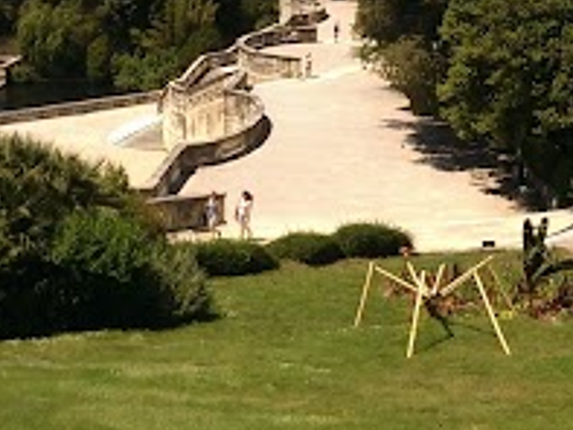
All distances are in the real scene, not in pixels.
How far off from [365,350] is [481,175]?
23707 mm

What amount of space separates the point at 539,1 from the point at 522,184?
26.9ft

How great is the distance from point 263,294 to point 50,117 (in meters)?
38.5

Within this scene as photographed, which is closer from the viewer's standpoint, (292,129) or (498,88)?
(498,88)

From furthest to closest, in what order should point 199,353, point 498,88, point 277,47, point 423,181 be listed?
point 277,47
point 423,181
point 498,88
point 199,353

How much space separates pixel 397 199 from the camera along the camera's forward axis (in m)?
42.3

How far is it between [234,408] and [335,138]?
111 ft

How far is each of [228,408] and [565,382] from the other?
16.8ft

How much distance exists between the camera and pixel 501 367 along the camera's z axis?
21.6 m

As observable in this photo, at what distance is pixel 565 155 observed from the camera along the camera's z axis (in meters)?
37.5

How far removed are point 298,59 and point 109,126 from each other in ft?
32.0

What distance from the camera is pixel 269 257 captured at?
31.6 meters

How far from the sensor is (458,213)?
1597 inches

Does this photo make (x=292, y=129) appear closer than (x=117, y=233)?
No

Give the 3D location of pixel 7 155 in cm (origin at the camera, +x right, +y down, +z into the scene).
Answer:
(-485, -104, 2495)

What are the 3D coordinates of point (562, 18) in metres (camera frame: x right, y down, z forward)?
(7.17, -5.10, 37.36)

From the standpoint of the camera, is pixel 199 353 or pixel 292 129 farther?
pixel 292 129

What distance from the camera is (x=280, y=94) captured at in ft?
201

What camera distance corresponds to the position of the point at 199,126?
189ft

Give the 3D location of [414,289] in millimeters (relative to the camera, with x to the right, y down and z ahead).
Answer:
(2120, 1222, 24050)

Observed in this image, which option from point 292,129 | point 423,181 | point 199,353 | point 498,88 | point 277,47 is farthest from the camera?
point 277,47

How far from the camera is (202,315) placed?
26.1 meters

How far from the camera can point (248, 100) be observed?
5496 centimetres
